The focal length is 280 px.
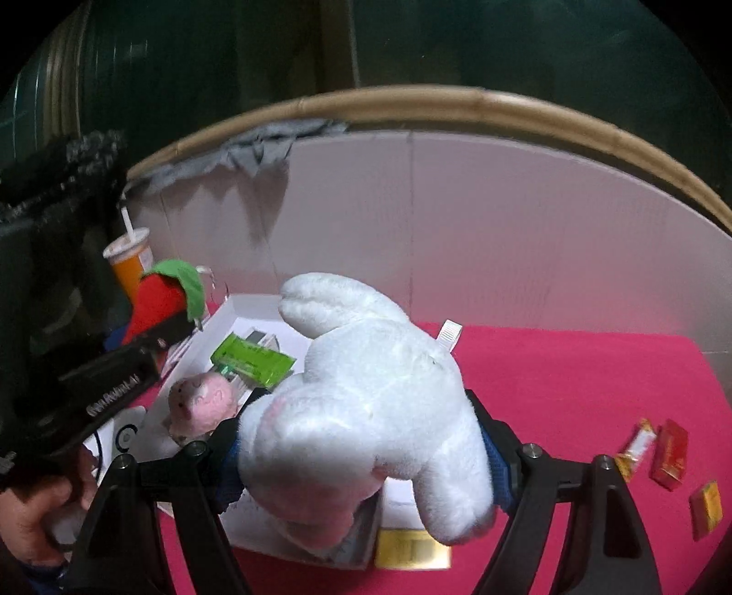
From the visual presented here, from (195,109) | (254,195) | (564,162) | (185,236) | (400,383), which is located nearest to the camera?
(400,383)

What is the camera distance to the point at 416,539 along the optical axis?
0.158 m

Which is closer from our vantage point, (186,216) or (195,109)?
(186,216)

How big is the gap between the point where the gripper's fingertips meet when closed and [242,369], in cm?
19.6

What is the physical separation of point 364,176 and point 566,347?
0.352 metres

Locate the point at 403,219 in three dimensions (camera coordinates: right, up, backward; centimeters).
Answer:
(5.0, 11.0, -32.0)

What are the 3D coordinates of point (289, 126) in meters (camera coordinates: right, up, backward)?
(-0.087, 0.226, -0.281)

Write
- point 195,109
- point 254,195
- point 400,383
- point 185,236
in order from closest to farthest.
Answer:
point 400,383, point 254,195, point 185,236, point 195,109

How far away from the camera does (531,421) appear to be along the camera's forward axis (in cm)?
24.6

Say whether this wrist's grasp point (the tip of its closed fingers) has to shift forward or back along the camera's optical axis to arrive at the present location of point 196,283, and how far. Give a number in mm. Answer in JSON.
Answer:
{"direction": "forward", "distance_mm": 34}

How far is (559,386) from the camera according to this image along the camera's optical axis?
275 mm

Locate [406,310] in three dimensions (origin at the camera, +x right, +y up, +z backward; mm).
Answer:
(63, 4, -393)

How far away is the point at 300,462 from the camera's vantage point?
0.217 feet

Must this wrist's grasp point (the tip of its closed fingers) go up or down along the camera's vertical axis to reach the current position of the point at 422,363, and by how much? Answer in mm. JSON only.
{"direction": "up", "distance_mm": 19}

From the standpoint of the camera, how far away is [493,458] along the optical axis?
75mm

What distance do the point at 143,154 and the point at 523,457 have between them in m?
0.922

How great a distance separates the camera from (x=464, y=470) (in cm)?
7.4

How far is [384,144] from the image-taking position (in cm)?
27.1

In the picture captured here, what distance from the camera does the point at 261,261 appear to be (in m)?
0.391

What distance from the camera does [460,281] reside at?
351 millimetres

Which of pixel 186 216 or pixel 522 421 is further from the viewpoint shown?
pixel 186 216

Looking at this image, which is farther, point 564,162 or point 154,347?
point 564,162

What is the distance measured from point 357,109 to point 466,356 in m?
0.331

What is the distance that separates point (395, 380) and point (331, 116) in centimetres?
32.6

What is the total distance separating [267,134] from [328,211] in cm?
12.8

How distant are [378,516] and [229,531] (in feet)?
0.446

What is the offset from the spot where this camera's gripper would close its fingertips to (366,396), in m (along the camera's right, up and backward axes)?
(0.000, 0.012, 0.048)
